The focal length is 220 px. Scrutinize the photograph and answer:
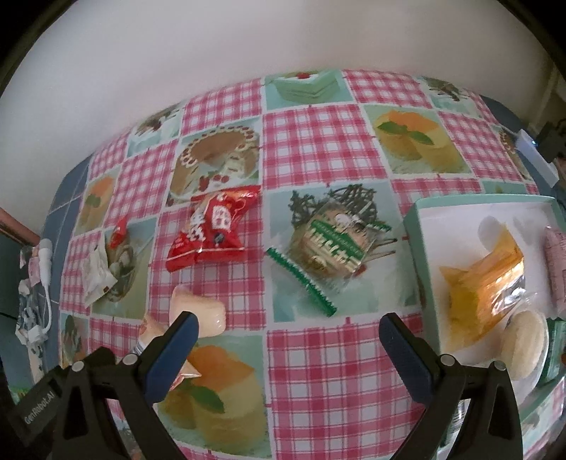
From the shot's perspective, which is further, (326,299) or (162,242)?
(162,242)

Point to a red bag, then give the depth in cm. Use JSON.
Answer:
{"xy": [212, 226], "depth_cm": 14.9}

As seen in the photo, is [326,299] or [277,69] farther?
[277,69]

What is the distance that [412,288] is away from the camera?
0.496ft

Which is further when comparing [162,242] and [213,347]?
[162,242]

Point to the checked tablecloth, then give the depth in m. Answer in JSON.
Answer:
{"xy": [318, 148], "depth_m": 0.211}

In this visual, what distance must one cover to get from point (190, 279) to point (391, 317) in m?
0.166

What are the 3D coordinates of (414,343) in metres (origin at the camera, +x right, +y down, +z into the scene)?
(0.053, 0.039, 0.073)

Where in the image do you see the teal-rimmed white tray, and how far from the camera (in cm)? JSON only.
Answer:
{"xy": [414, 240], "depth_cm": 15.1}

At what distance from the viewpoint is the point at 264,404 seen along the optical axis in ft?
0.449

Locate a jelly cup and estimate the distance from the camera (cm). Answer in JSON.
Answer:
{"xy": [201, 311], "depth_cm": 14.4}

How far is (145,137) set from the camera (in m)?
0.267

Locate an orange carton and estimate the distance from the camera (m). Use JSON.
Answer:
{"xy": [152, 329], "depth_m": 0.142}

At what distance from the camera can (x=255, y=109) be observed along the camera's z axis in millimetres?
245

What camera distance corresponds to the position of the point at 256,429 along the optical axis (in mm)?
129

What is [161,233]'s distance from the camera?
20.7 centimetres

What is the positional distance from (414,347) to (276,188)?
0.173m

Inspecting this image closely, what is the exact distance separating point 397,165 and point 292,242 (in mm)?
137

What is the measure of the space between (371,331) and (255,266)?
106 millimetres

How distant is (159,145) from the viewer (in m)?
0.260

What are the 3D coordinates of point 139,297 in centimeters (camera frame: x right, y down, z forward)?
(-15.3, 5.0, 18.6)

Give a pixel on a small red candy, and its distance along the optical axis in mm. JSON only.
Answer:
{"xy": [120, 231], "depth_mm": 200}

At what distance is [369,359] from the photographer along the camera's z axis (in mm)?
138
